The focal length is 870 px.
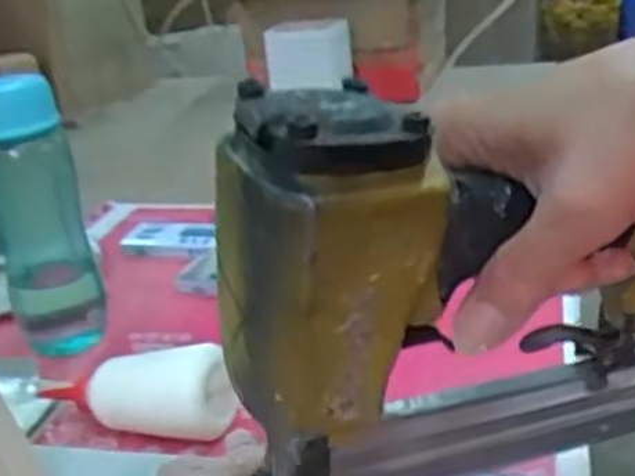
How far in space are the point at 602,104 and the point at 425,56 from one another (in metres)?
1.222

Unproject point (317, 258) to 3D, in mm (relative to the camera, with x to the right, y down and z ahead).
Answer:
(0, 6, 241)

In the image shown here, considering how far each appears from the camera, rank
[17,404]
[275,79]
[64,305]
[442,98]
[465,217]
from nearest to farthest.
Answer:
[465,217], [17,404], [64,305], [275,79], [442,98]

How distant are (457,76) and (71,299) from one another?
90.8cm

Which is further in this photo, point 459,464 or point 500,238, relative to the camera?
point 459,464

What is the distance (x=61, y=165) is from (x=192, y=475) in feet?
1.096

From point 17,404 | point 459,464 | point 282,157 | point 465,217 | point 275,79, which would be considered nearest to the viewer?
point 282,157

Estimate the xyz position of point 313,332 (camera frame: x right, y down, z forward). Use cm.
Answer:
(-0.1, 2.8, 25.2)

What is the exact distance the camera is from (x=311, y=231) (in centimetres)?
23.6

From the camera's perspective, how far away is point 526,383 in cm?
35.1

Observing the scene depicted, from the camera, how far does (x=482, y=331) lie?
0.287 metres

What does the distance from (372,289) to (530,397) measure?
0.128 meters

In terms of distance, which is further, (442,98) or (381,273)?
(442,98)

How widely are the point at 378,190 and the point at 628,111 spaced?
0.091m

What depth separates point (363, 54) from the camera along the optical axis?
1.468 m

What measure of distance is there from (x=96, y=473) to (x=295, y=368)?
341 mm

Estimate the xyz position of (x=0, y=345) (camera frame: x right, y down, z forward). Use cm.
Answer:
(-29.5, 10.0, 81.1)

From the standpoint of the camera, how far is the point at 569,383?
1.170 ft

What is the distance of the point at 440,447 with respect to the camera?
1.085 feet

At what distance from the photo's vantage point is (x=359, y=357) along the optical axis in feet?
0.865

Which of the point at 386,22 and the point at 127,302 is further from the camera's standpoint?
the point at 386,22

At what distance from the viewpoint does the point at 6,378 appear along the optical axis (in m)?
0.697

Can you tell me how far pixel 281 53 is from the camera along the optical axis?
1327mm
